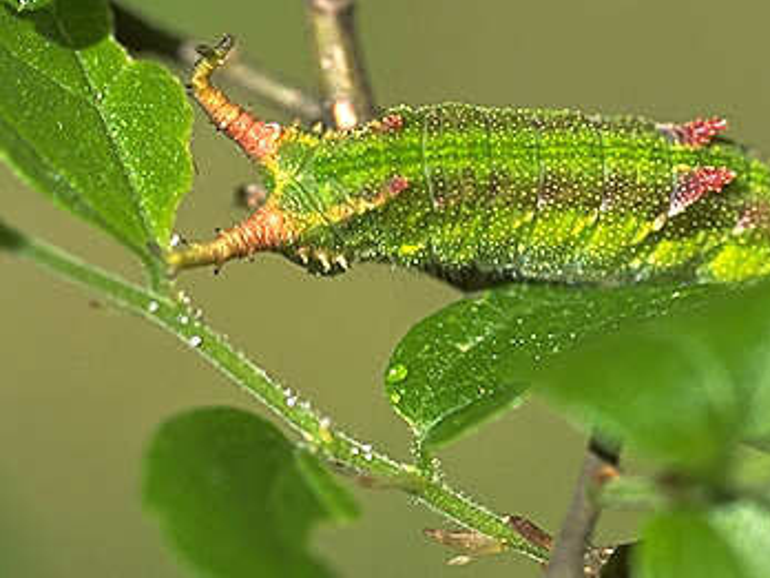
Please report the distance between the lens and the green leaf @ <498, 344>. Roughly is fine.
102mm
